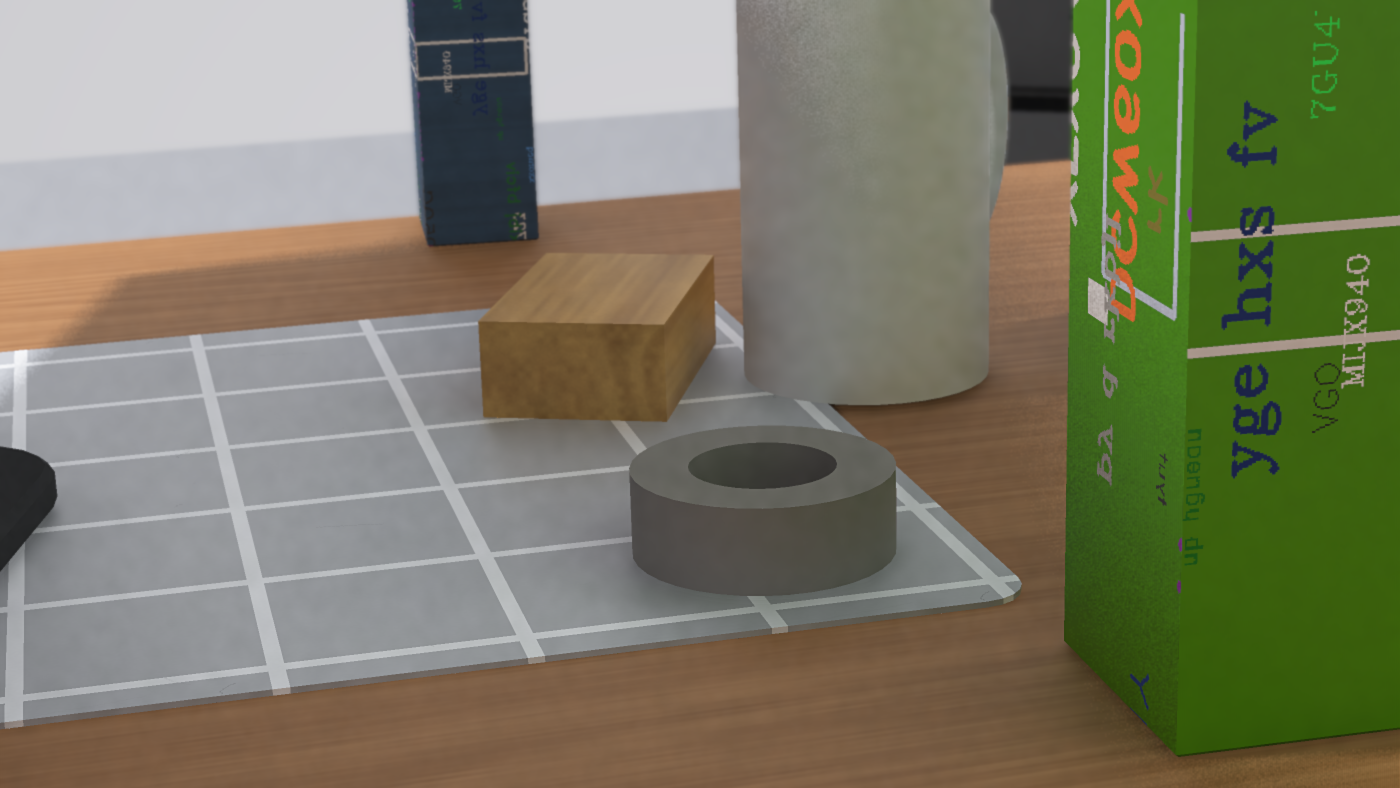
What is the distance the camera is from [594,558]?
0.536 meters

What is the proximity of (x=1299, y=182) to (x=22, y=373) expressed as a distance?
1.324ft

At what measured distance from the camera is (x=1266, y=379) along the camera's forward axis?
418 mm

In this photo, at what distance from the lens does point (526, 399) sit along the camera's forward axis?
25.02 inches

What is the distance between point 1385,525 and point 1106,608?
0.056 m

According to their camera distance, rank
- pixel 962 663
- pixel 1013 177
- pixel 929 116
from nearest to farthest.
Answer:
pixel 962 663
pixel 929 116
pixel 1013 177

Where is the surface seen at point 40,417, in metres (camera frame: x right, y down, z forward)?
(-0.172, 0.006, 0.650)

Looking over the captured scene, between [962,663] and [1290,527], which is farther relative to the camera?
[962,663]

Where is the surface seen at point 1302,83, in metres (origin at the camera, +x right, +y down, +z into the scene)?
(0.098, -0.051, 0.405)

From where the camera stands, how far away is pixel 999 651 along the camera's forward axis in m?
0.483

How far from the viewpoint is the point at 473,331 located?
0.722 m

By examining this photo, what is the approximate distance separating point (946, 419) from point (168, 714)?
23.7 centimetres

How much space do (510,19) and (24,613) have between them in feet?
1.166

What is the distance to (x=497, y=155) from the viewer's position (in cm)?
82.9

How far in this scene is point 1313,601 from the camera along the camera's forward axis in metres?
0.432

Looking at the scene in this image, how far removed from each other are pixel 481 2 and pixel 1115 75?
1.356ft

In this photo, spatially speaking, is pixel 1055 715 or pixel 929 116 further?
pixel 929 116

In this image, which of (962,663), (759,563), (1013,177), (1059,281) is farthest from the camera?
(1013,177)

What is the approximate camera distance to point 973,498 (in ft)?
1.874

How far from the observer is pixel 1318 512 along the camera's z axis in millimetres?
427

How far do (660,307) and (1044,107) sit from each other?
2.091 metres

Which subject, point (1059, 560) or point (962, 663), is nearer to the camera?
point (962, 663)

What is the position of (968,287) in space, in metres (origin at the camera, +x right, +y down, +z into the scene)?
(0.069, -0.028, 0.643)
